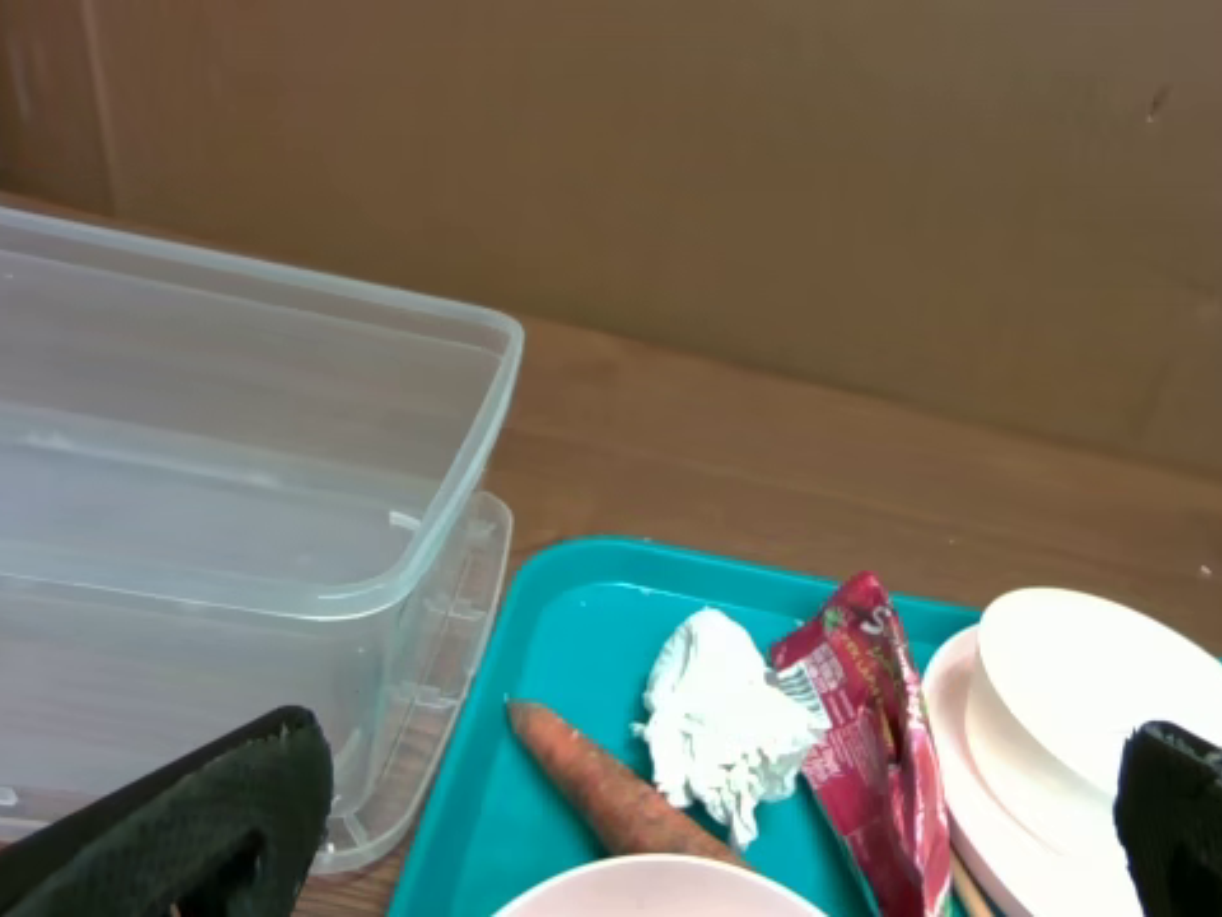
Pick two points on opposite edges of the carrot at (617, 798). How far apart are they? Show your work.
Physical span ≈ 2.0 cm
Endpoints: (592, 831), (635, 777)
Span in the image = √((635 − 592)² + (831 − 777)²) = 69 px
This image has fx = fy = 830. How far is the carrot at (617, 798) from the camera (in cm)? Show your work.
Distance = focal length × physical span ÷ span in the image = 830 × 2.0 ÷ 69 = 24.1 cm
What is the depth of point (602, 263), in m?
0.598
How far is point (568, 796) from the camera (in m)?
0.266
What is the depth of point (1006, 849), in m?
0.283
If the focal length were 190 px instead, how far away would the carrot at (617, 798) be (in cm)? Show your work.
Distance = focal length × physical span ÷ span in the image = 190 × 2.0 ÷ 69 = 5.5 cm
